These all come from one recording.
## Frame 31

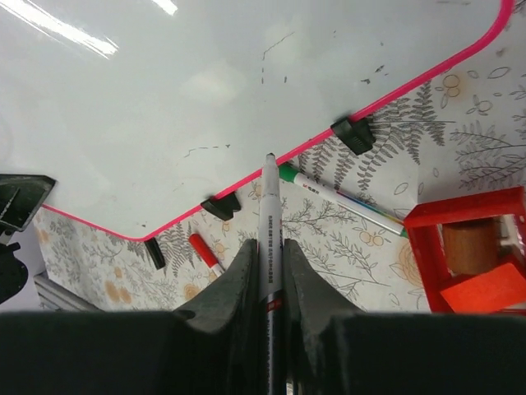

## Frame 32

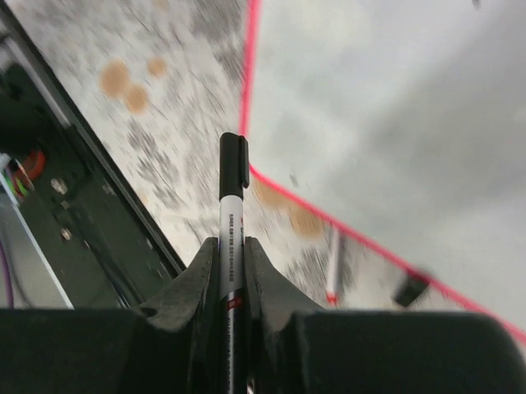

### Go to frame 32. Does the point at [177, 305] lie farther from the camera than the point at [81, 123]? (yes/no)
No.

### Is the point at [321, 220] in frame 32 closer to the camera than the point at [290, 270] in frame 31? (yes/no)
No.

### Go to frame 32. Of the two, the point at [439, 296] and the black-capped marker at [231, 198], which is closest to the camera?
The black-capped marker at [231, 198].

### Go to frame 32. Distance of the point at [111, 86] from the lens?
0.370 metres.

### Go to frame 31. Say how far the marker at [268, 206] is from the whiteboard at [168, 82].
0.137 metres.

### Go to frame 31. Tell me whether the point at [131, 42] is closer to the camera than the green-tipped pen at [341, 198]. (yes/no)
Yes.

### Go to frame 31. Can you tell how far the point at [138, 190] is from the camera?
0.341 metres.

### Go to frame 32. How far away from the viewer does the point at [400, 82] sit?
0.184 metres.

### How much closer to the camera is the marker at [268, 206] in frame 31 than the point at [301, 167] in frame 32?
0.123 metres.

